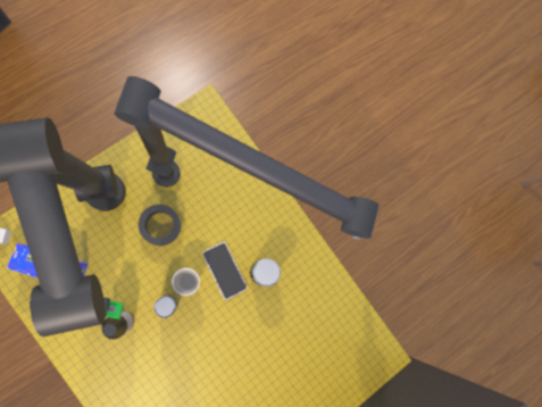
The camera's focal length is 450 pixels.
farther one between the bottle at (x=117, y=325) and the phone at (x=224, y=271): the phone
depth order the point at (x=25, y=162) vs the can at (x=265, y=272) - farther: the can at (x=265, y=272)
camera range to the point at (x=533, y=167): 7.2 feet
